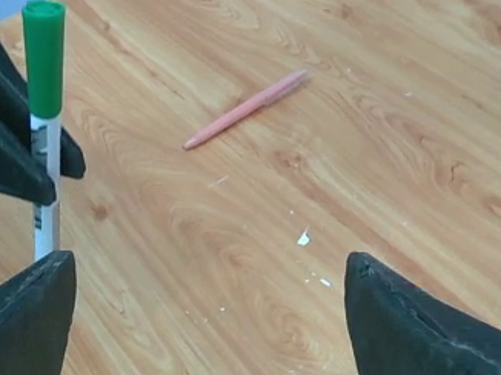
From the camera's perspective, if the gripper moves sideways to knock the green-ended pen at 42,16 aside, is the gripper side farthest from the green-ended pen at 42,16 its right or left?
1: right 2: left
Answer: 1
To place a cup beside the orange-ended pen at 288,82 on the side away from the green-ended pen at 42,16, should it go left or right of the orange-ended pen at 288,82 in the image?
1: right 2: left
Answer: 1
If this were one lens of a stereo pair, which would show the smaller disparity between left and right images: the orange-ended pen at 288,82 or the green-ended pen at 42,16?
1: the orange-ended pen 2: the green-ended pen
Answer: 1
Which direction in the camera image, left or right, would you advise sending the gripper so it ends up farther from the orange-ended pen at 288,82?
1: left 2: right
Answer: 1
